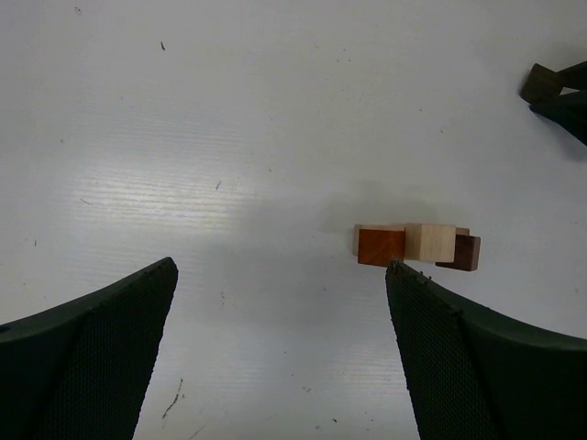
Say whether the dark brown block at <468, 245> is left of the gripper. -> no
